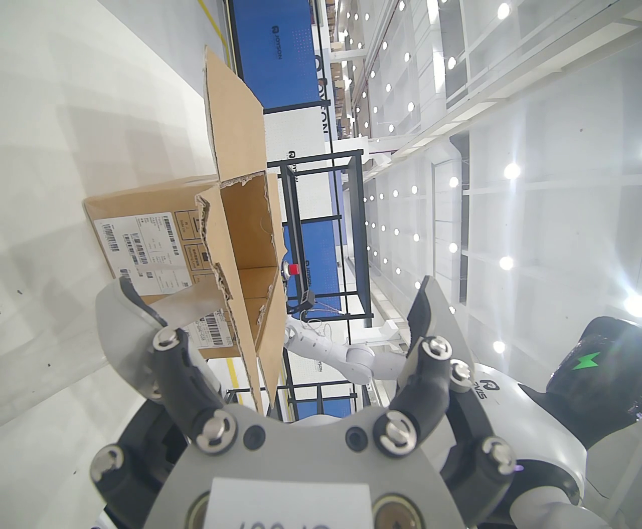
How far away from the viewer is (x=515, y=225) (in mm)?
3893

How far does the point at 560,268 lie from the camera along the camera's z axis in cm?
332.2

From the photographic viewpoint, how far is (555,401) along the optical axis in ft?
1.431

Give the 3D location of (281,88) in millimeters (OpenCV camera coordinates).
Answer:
(-312, -2237, 2902)

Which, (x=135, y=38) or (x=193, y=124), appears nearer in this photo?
(x=135, y=38)

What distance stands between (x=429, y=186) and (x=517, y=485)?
6.076m

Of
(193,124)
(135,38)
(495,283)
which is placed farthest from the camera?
(495,283)

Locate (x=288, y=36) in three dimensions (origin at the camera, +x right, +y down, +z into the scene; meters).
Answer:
(-0.225, -2.815, 2.756)

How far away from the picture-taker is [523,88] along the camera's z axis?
3457mm

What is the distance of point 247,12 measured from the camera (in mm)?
2709

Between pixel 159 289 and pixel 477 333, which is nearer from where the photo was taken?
pixel 159 289

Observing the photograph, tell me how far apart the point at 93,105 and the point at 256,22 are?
3756mm

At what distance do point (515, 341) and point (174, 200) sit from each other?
5.528 meters

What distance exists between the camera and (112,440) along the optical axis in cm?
25.7

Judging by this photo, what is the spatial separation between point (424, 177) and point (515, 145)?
1.956m

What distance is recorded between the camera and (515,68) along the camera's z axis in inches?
126.92

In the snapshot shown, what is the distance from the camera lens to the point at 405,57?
486.5cm

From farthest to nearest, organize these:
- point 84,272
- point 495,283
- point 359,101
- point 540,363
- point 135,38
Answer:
1. point 359,101
2. point 495,283
3. point 540,363
4. point 135,38
5. point 84,272

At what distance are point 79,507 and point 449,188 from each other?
6.116 m

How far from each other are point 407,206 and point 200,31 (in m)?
5.527

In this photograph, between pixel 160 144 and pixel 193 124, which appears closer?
pixel 160 144

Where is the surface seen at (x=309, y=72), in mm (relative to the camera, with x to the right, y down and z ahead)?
(36, -2398, 2839)

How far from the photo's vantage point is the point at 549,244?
3.436m
